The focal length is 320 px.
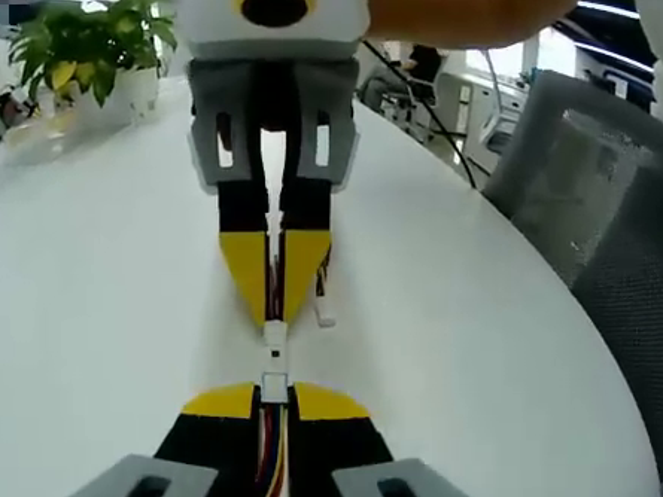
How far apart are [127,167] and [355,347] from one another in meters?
0.350

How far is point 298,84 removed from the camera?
5.16 inches

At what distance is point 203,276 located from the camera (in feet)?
0.605

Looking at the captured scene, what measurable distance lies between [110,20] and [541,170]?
2.227ft

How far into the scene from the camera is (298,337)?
6.15 inches

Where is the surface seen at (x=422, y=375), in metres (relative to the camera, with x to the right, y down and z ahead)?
(0.046, 0.062, 0.141)

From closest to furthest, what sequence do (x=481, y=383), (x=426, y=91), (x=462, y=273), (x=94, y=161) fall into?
(x=481, y=383) → (x=462, y=273) → (x=94, y=161) → (x=426, y=91)

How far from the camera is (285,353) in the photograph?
135 mm

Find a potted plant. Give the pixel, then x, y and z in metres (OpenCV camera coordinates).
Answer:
(96,48), at (-0.394, -0.357, 0.348)

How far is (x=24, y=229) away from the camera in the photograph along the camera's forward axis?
204mm

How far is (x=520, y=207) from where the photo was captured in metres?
0.275

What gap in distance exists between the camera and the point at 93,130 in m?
0.442

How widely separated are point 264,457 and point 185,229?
0.597 ft

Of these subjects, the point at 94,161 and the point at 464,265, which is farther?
the point at 94,161

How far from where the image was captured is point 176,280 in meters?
0.178

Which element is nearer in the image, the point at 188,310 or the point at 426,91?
the point at 188,310

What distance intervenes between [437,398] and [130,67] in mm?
684

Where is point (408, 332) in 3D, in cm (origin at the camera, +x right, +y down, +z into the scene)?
(4.3, 4.5, 16.4)
